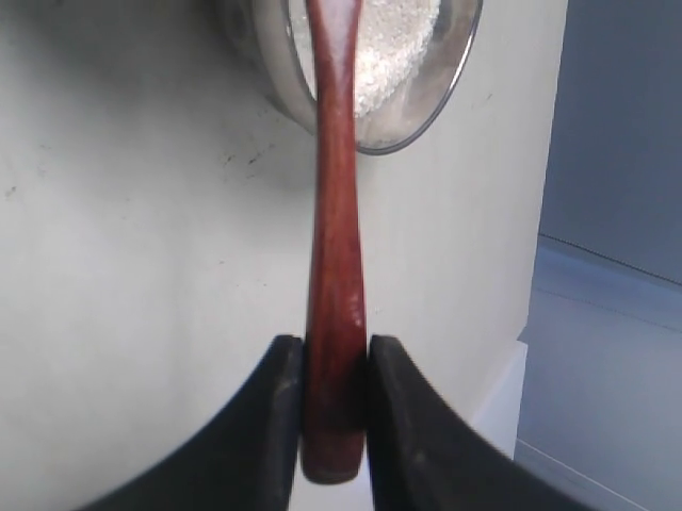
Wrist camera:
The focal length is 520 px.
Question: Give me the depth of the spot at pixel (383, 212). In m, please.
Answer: approx. 0.371 metres

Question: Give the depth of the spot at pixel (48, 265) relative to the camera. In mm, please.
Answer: approx. 192 millimetres

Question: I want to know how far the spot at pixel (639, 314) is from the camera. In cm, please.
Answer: approx. 99.9 centimetres

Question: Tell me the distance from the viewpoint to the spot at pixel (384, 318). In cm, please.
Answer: approx. 41.9 centimetres

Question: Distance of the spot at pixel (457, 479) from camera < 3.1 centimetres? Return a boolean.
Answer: false

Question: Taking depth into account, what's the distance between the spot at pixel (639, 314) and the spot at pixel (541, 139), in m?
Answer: approx. 0.575 metres

